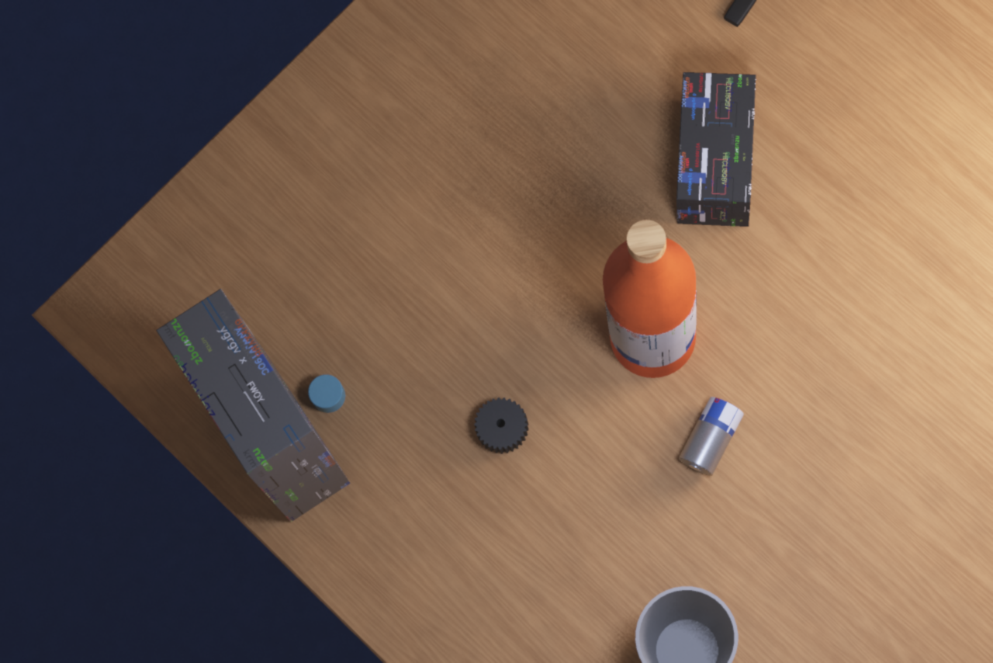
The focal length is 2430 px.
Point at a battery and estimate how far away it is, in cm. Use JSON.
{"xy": [711, 436], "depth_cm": 209.9}
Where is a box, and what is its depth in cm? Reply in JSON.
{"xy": [252, 406], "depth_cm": 194.4}
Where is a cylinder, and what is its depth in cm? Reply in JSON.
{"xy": [326, 393], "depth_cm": 214.8}
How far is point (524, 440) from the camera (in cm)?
214.3
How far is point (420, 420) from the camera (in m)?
2.16
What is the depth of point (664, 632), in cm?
208.8
